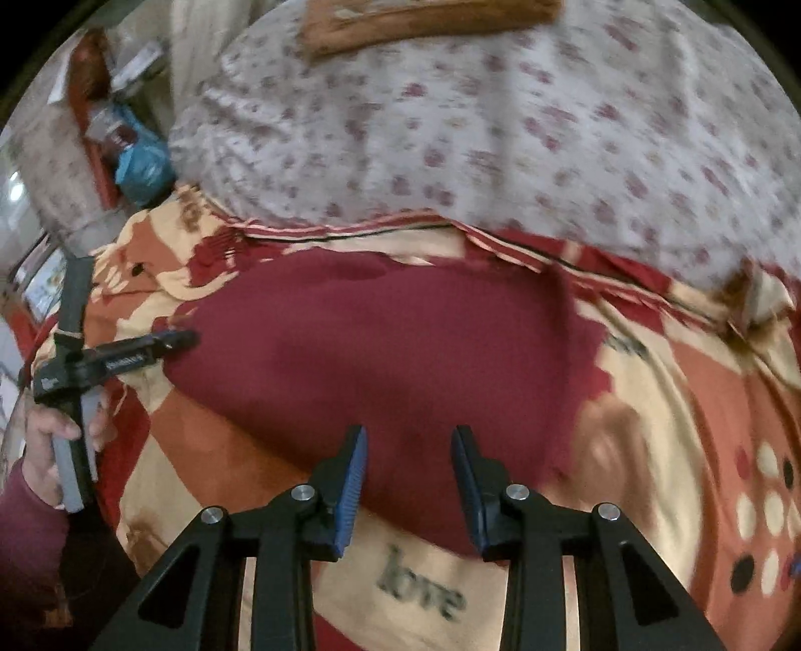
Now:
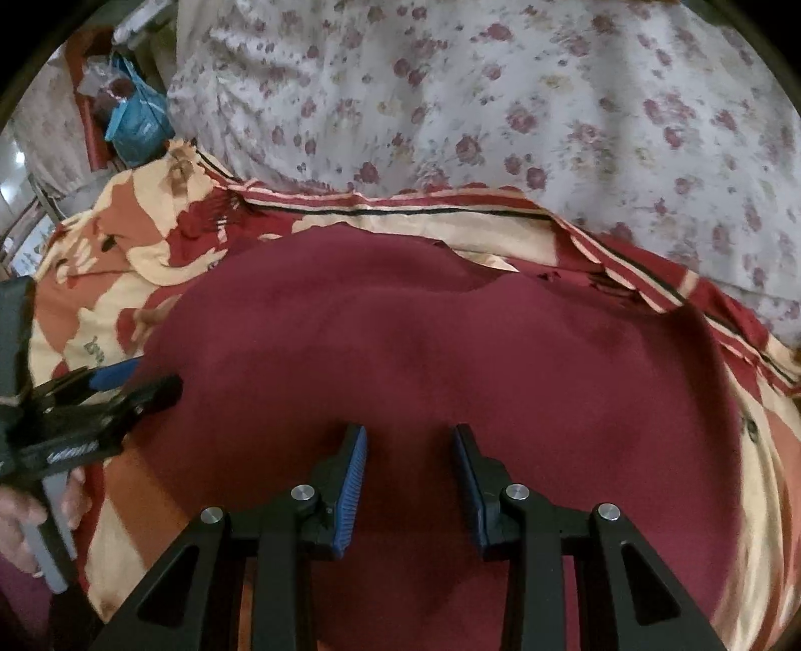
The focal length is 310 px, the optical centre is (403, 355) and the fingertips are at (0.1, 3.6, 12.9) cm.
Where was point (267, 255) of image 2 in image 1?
[265, 273]
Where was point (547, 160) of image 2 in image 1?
[454, 184]
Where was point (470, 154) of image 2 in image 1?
[400, 189]
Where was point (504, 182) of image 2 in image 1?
[423, 205]
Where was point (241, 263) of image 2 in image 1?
[246, 280]
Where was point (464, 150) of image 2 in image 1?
[396, 186]
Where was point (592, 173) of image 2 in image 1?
[486, 187]
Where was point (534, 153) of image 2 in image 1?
[443, 180]
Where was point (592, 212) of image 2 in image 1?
[489, 214]
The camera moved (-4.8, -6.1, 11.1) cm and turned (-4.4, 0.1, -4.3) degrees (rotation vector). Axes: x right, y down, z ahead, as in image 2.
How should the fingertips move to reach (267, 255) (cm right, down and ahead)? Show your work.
In image 1: (265, 273)
Lens distortion: too large to triangulate
Depth ≈ 20.9 cm
Right of the camera ≈ -10.3 cm
Down from the camera ≈ -7.6 cm
Offset = (right, down, depth) − fingertips = (-10.3, -7.6, 20.9) − (0.1, 3.6, 12.9) = (-10.4, -11.2, 8.0) cm
If I closed now, would that point be between the fingertips? no
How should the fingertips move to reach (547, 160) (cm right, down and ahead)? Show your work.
In image 1: (454, 184)
Lens distortion: too large to triangulate
Depth ≈ 20.9 cm
Right of the camera ≈ 12.6 cm
Down from the camera ≈ -17.0 cm
Offset = (right, down, depth) − fingertips = (12.6, -17.0, 20.9) − (0.1, 3.6, 12.9) = (12.5, -20.6, 8.0) cm
If I closed now, would that point be between the fingertips? no
